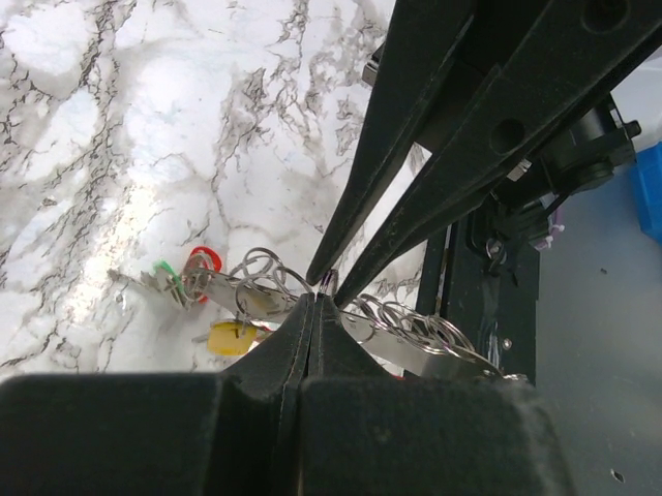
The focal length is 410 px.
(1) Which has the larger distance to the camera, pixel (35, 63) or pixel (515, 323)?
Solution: Pixel (515, 323).
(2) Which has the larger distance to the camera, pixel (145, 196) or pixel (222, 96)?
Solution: Pixel (222, 96).
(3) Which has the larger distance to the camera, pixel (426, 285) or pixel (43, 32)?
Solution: Pixel (426, 285).
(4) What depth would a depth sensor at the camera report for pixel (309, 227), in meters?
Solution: 0.327 metres.
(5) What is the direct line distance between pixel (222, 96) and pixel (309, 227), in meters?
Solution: 0.127 metres.
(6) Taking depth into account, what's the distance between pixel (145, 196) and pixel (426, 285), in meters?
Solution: 0.246 metres.
